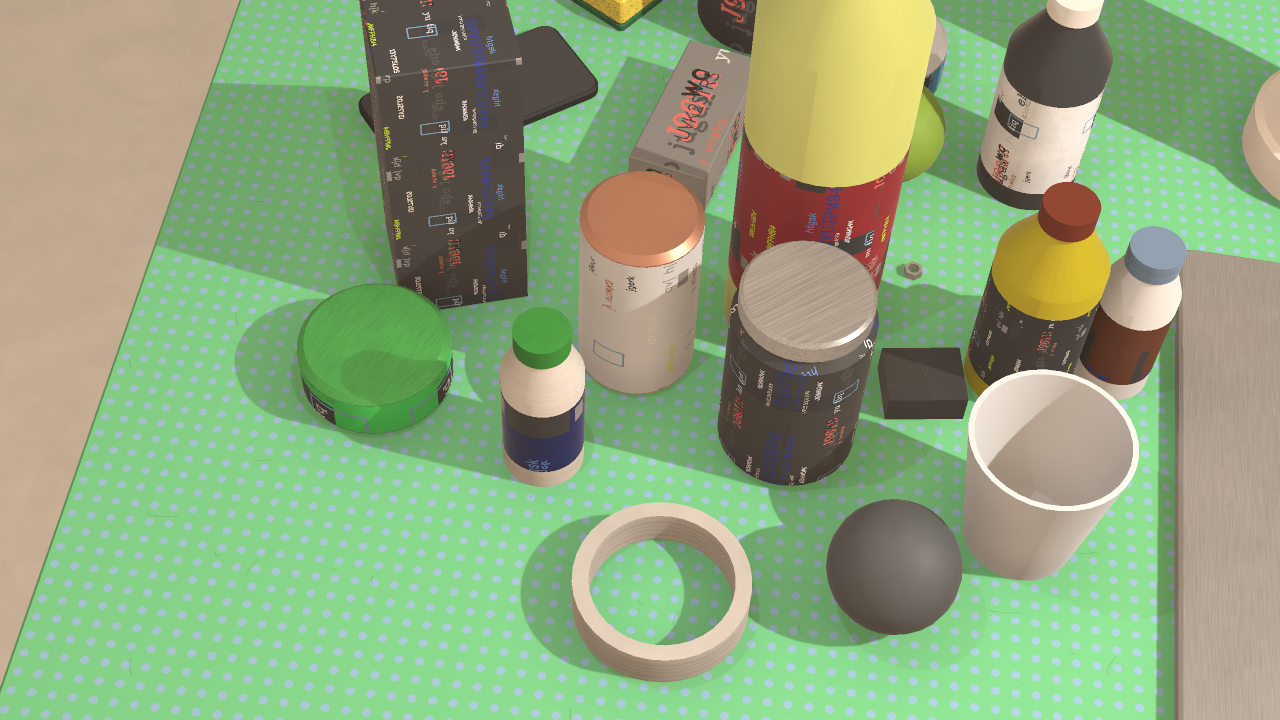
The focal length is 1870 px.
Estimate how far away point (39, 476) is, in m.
2.02
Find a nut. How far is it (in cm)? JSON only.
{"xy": [914, 267], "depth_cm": 111.7}
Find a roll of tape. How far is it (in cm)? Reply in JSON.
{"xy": [661, 528], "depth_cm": 99.2}
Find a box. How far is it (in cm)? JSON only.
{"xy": [696, 119], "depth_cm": 113.6}
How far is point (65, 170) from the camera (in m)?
2.28
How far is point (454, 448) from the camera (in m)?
1.03
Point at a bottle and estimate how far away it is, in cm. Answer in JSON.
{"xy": [1040, 290], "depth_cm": 97.6}
